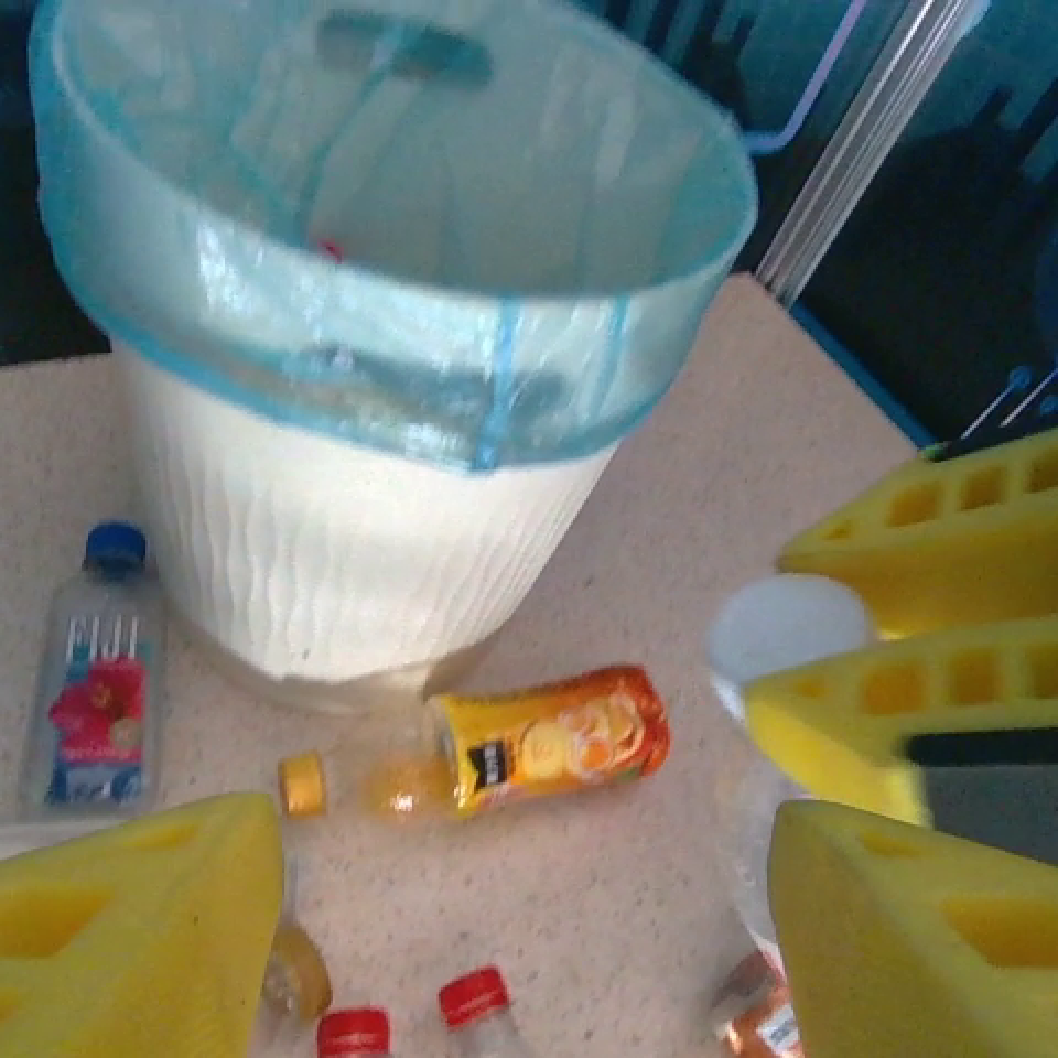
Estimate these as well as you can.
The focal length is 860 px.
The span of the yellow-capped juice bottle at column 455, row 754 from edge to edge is 55 mm.
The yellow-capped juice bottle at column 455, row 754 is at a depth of 416 mm.
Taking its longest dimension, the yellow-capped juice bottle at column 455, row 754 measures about 202 mm.
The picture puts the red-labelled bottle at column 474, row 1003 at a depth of 365 mm.
